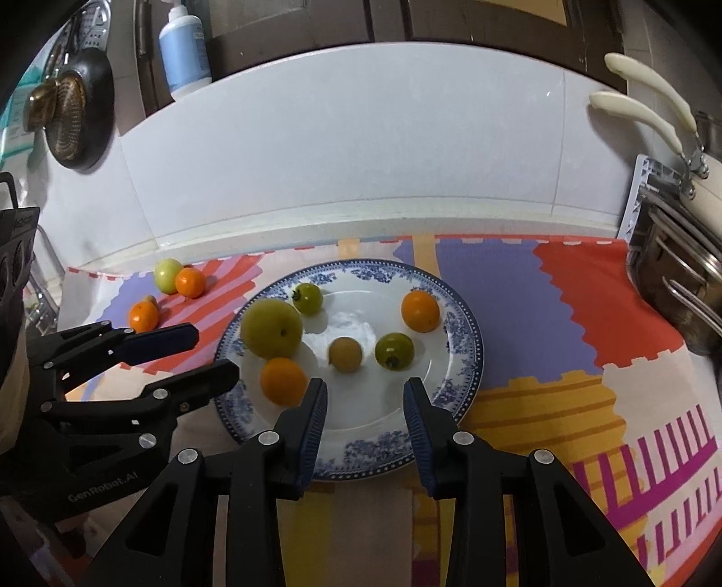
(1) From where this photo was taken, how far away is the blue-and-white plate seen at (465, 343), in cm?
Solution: 19.8
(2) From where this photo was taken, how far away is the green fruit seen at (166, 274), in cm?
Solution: 29.9
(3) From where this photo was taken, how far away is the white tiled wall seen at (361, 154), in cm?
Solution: 26.6
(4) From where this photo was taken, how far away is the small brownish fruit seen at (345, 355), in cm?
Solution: 19.4
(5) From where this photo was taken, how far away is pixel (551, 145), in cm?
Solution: 22.6
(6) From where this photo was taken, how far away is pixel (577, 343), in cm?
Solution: 19.4
